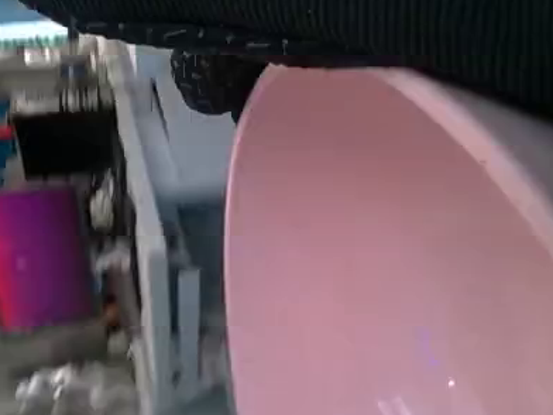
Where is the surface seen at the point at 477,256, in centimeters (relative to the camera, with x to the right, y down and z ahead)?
(4.9, 1.2, 14.0)

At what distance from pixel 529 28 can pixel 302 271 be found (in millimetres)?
115

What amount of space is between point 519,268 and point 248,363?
0.286 ft

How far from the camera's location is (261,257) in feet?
0.53

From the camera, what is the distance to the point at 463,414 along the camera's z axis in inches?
6.27

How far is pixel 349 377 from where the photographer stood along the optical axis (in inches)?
6.77

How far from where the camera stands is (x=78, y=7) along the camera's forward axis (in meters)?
0.08

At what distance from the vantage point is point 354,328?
0.17 meters

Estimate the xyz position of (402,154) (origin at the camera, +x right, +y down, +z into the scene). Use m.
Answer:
(0.029, -0.012, 0.132)

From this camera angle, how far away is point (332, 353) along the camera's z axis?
17.2 cm

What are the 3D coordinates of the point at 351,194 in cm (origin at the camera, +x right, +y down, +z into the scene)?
(1.9, -0.3, 14.4)

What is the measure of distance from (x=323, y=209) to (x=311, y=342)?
1.82 inches

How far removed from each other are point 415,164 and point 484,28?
0.08 metres

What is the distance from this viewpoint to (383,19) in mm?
62

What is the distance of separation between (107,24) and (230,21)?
0.02 metres

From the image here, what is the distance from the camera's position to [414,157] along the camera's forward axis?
0.429 feet

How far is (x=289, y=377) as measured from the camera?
175 mm
